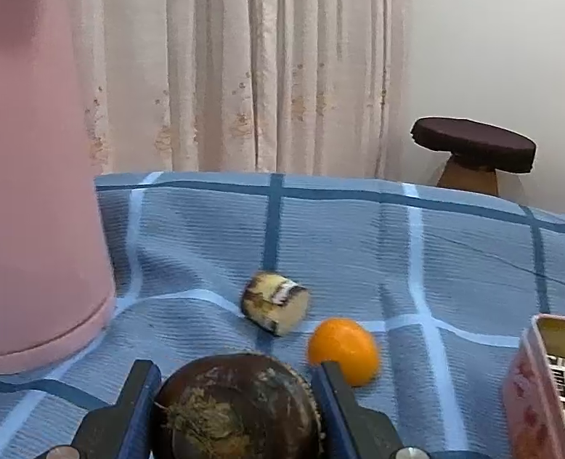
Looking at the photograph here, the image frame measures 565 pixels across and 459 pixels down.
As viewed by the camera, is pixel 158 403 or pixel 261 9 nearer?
pixel 158 403

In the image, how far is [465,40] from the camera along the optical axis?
221.1 cm

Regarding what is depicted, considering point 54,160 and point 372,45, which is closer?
point 54,160

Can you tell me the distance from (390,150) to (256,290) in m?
2.341

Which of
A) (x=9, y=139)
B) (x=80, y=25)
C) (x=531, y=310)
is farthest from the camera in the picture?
(x=80, y=25)

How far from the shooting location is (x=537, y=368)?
185 mm

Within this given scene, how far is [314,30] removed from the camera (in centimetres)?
160.3

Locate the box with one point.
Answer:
(537, 411)

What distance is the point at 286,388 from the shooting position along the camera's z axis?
0.098 meters

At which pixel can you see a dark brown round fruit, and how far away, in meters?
[240, 441], 0.089 meters

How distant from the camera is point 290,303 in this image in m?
0.259

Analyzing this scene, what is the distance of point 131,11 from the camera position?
1.003 metres

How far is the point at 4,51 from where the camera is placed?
0.551 feet

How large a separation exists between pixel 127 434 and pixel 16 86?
6.98 inches

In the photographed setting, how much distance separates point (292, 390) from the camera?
9.8cm

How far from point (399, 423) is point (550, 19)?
98.64 inches

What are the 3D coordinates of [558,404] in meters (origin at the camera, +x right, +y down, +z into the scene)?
(0.121, 0.071, 0.155)

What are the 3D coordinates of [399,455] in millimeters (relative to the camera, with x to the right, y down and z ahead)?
(24, 43, 77)

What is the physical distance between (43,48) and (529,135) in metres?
2.550
